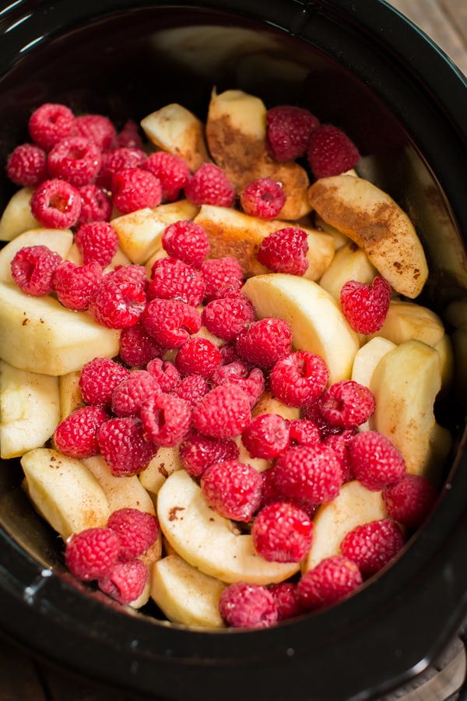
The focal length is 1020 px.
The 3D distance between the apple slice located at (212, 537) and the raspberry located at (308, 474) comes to 4.1 centimeters.
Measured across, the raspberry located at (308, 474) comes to 2.0 centimeters.
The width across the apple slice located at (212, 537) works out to 2.0 centimeters.
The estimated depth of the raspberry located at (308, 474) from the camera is 35.0 centimeters.
